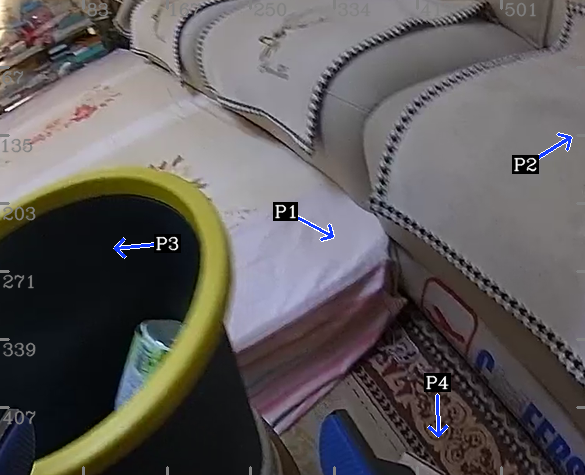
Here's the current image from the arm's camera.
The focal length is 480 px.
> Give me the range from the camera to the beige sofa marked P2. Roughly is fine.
Approx. 544 mm
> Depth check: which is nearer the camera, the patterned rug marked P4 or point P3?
Point P3
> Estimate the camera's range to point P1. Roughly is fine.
Approx. 896 mm
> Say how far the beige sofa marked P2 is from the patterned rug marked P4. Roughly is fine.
Approx. 540 mm
